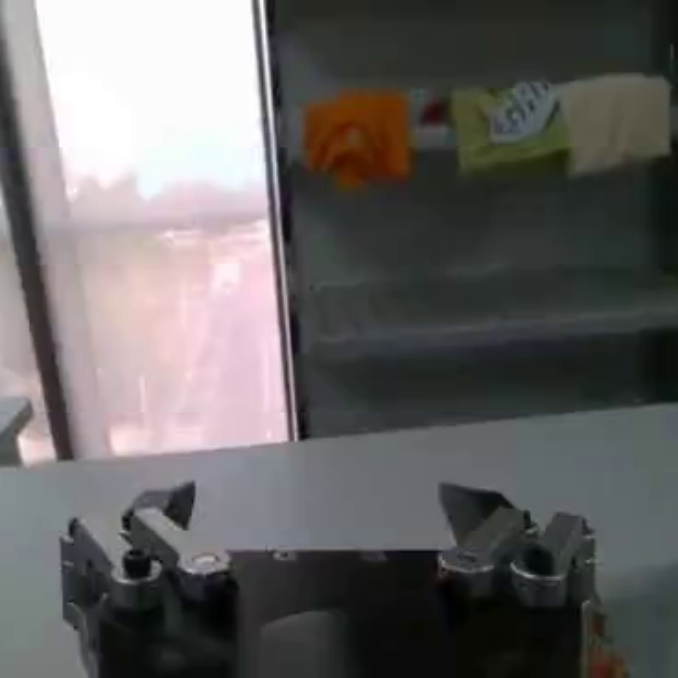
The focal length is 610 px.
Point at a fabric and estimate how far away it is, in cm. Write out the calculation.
Pixel: (360, 124)
Edge pixels: (304, 140), (409, 140)
Apparent span = 409 - 304 = 105 px
True span ≈ 18.1 cm
Distance from the camera = focal length · true span / apparent span = 610 · 18.1 / 105 = 105.2 cm
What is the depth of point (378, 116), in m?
1.034
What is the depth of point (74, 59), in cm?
155.8
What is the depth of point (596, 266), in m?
1.510
